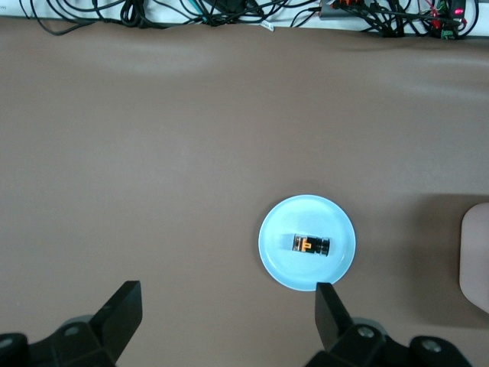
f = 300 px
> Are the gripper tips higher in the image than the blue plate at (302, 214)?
no
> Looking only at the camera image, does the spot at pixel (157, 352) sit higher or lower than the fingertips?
lower
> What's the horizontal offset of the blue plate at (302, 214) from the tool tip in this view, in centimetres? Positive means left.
-12
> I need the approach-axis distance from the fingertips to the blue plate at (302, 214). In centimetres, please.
42
